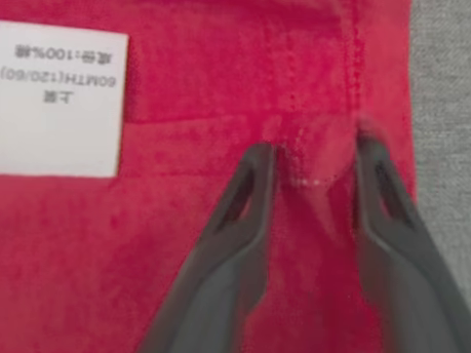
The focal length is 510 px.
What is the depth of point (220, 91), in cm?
10.8
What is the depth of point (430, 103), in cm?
11.4
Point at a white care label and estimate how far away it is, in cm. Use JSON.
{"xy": [54, 81], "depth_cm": 10.1}
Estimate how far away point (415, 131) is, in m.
0.11
